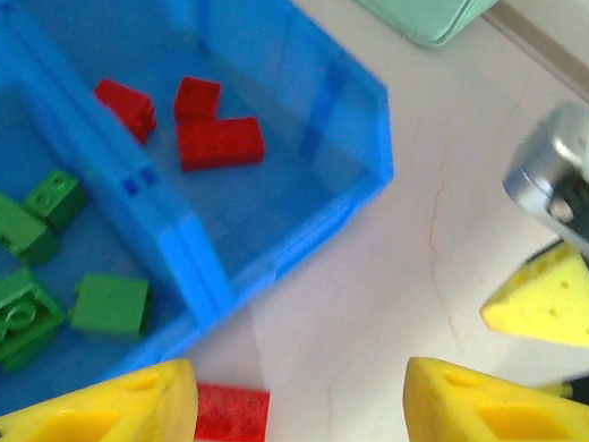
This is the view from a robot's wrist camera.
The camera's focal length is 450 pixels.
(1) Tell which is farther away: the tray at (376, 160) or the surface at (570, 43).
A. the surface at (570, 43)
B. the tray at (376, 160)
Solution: A. the surface at (570, 43)
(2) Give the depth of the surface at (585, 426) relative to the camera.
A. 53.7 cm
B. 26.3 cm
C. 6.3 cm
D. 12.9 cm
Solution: C. 6.3 cm
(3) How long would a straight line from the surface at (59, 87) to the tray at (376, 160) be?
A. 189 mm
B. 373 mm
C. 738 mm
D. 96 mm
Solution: A. 189 mm
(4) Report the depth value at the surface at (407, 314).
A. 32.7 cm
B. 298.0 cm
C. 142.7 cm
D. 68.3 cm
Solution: A. 32.7 cm
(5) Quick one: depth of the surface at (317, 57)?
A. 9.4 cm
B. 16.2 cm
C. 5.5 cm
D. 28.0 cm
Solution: D. 28.0 cm
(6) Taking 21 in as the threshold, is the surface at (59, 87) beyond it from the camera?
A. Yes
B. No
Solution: B. No
